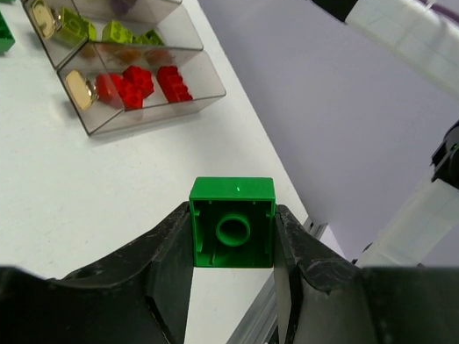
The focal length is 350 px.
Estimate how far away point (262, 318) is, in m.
0.504
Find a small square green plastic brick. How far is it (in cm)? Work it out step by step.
Location: (233, 209)
Opposite edges: (232, 178), (232, 267)
Size in pixels = 267 − 178 = 89 px
Physical size ≈ 3.6 cm
Depth = focal length × physical size ÷ size in pixels = 350 × 3.6 ÷ 89 = 14.2 cm
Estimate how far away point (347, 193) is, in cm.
77.1
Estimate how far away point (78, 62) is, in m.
0.353
